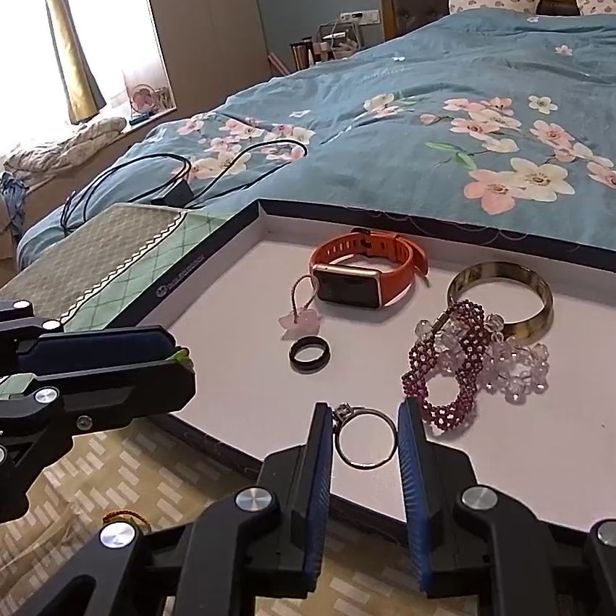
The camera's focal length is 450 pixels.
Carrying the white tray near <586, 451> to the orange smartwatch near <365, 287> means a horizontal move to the left in the frame.
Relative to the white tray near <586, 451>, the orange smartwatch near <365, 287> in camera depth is farther.
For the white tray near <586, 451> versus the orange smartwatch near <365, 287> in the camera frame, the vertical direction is down.
